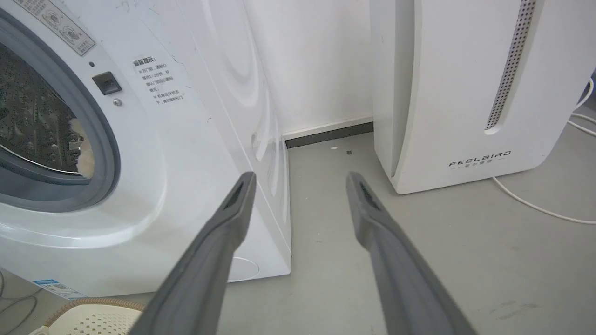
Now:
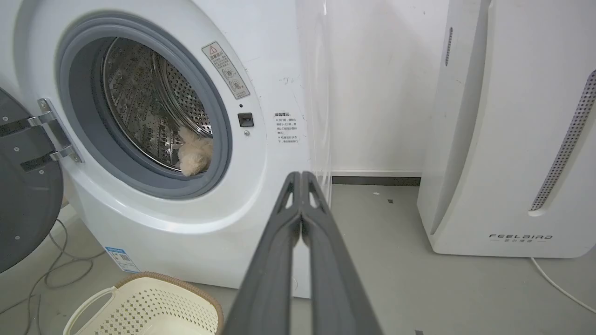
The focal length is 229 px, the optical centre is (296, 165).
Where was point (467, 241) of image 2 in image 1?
[428, 176]
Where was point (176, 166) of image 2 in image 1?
[74, 169]
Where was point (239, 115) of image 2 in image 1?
[96, 79]
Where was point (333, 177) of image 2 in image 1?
[286, 142]
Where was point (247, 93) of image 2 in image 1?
[92, 42]
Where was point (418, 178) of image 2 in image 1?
[371, 123]
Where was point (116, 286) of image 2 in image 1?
[46, 325]
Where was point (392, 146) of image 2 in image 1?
[339, 93]
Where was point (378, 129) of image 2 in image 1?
[320, 77]
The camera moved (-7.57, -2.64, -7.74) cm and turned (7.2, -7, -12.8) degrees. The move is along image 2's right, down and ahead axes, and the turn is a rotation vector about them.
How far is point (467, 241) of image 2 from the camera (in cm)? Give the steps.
In image 1: (428, 176)
Lens distortion: small
With the camera's turn undone = (428, 176) rotated by (-7.2, 7, 12.8) degrees = (462, 243)
Disparity in x = 462 − 467 = -5 px, too small to triangulate
Depth by eye ≈ 58.9 cm
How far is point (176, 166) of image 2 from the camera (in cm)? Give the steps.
In image 1: (74, 169)
Lens distortion: too large to triangulate
Depth by eye ≈ 57.3 cm
